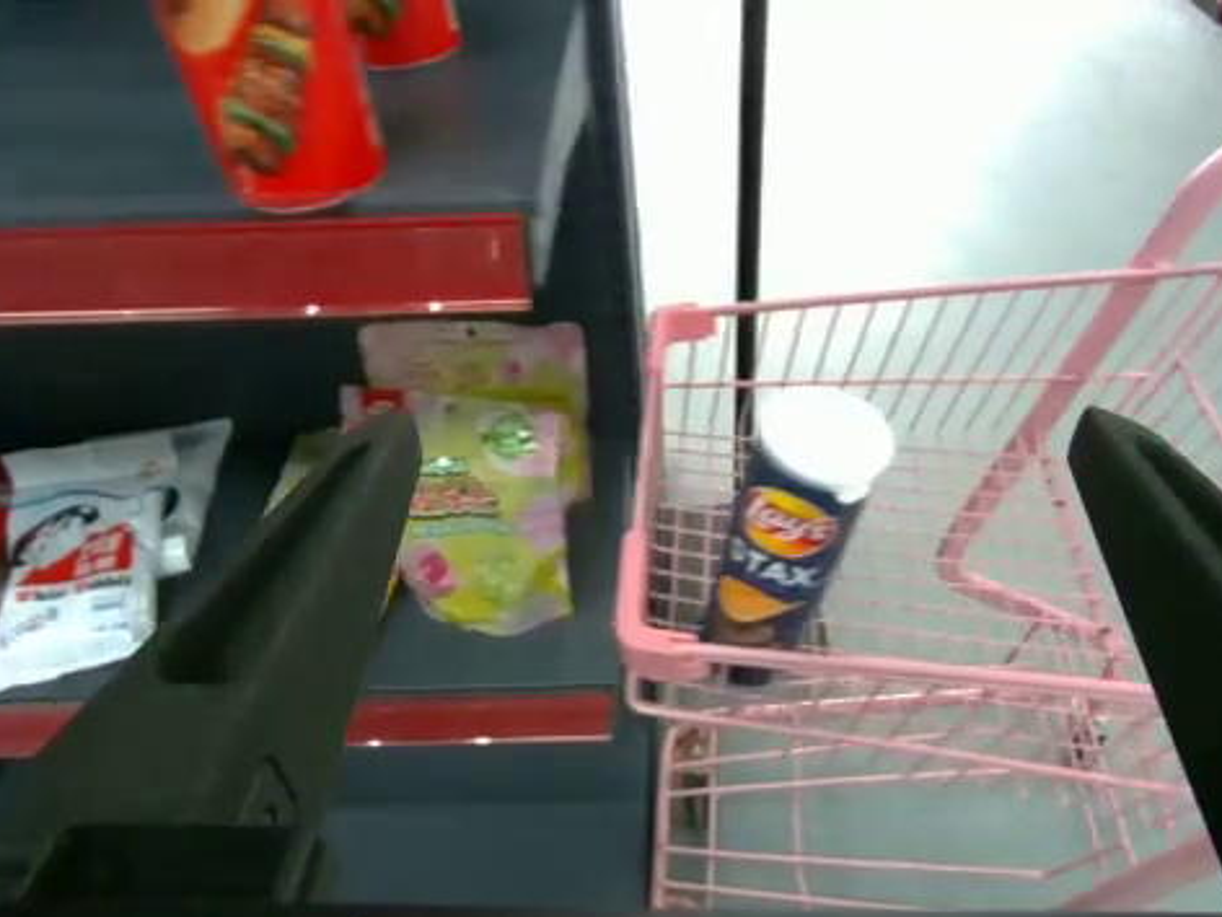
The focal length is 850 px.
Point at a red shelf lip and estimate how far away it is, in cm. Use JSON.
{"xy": [249, 270], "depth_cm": 36.3}
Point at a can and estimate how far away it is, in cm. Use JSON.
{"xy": [824, 444], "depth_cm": 41.3}
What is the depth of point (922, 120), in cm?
248.7
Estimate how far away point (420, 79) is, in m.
0.444
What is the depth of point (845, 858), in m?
0.995
